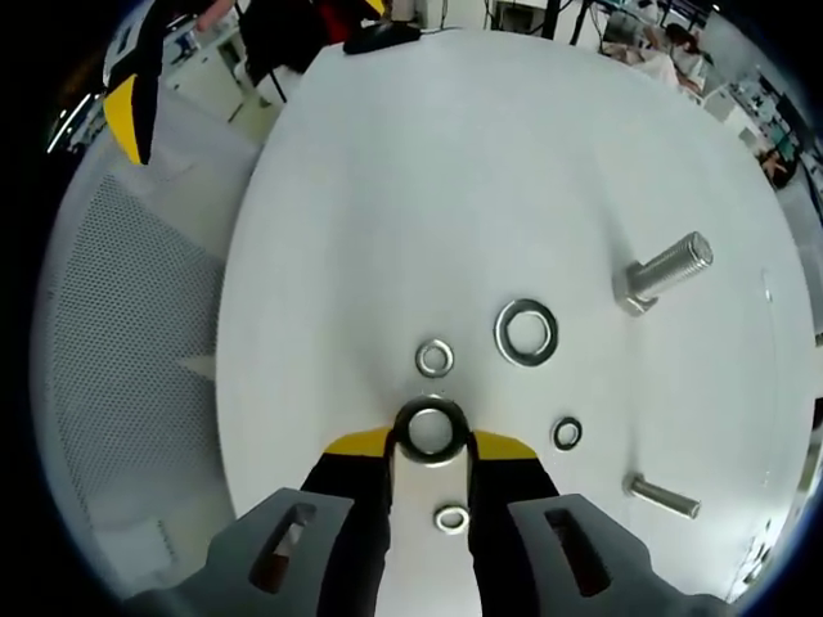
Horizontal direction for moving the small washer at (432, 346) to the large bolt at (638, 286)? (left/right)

right

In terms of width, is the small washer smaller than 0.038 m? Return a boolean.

true

